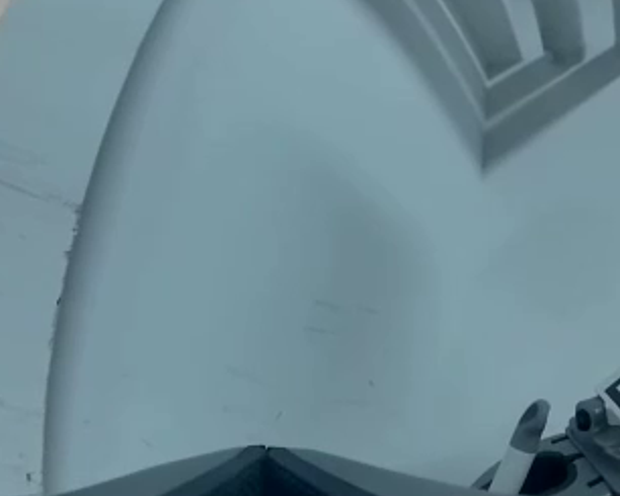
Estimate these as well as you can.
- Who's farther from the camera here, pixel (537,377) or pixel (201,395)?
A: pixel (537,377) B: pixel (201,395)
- A
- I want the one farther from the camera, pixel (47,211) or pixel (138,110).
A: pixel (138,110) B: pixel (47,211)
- A
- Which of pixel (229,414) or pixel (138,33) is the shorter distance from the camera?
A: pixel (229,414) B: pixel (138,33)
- B
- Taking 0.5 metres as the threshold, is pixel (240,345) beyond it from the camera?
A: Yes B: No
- B
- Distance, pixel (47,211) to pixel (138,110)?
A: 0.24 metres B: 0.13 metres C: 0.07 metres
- B
